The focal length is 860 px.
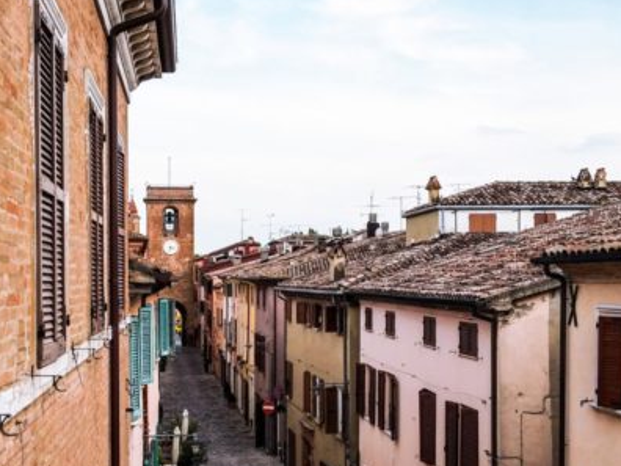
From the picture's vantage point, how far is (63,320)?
18.6 feet

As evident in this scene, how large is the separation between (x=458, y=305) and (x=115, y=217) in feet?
22.0

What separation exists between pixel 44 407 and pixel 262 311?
29.5 meters

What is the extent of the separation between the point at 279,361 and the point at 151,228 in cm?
3401

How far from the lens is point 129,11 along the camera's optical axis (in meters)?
8.83

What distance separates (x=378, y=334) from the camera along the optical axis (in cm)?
1888

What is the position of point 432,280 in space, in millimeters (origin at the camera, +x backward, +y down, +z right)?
(-16348, 892, 2277)

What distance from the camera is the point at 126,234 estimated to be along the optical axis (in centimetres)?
1141

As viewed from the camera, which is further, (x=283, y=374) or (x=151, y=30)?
(x=283, y=374)

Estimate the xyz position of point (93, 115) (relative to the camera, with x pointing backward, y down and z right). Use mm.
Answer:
(-7552, -1038, -1920)

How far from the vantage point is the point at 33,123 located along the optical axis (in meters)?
4.78

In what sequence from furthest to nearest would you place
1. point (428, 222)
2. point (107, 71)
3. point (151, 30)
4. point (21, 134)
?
1. point (428, 222)
2. point (151, 30)
3. point (107, 71)
4. point (21, 134)

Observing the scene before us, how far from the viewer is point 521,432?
505 inches

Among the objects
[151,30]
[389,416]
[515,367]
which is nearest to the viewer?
[151,30]

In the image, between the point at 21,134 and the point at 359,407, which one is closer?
the point at 21,134

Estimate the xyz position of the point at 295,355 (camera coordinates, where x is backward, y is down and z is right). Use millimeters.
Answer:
(-27279, 3891, -483)

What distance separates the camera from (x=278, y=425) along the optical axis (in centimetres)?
3133

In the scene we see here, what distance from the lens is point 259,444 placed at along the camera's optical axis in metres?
34.0

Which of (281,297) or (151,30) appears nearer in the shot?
(151,30)

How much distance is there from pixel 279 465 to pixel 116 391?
2312 centimetres

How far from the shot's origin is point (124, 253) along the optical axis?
11.2m

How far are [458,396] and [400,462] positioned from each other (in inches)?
142

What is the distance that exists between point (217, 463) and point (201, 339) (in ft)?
115
